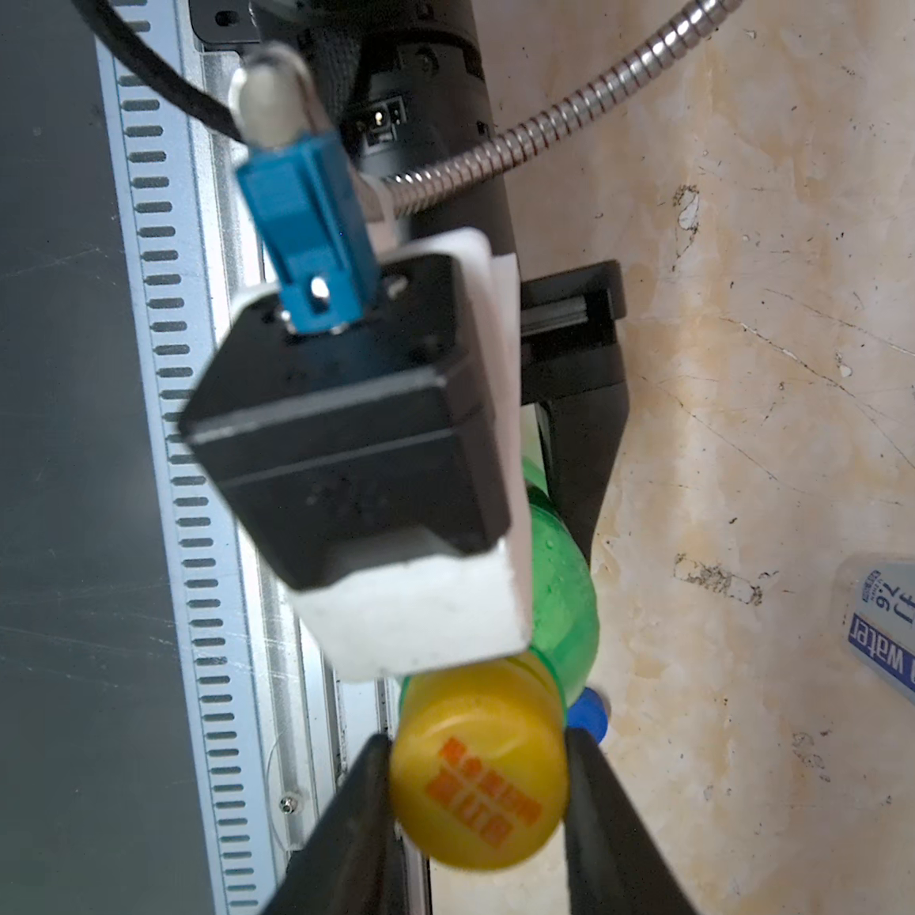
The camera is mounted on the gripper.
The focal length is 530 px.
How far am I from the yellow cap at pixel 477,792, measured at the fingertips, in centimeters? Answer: 1.3 centimeters
